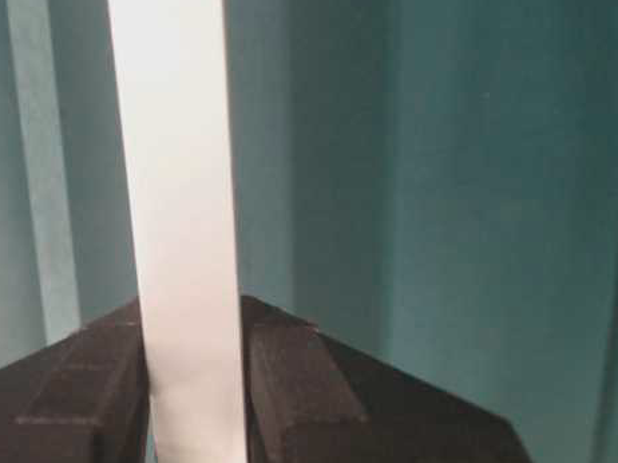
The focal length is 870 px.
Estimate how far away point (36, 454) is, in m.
0.081
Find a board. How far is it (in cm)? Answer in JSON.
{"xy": [167, 143], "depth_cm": 11.7}
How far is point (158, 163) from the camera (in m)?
0.118
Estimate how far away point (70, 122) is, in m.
0.262
